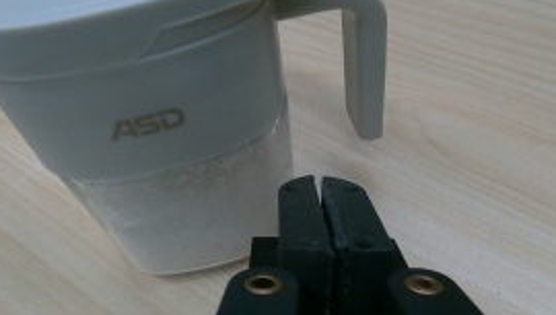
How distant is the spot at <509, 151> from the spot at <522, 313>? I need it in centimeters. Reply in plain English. distance from the spot at <522, 313> to the spot at <509, 151> is roughly 7.4 cm
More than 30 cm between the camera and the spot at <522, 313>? No.
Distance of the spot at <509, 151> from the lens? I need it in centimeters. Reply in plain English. In this image, the depth of the spot at <509, 151> is roughly 19.7 cm.
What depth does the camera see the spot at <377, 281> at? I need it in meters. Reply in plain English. Looking through the camera, the spot at <377, 281> is about 0.077 m away.
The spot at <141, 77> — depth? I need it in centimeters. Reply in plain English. The camera is separated from the spot at <141, 77> by 9.9 cm.
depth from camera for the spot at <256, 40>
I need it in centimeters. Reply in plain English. Relative to the camera, the spot at <256, 40> sits at a depth of 10.7 cm.
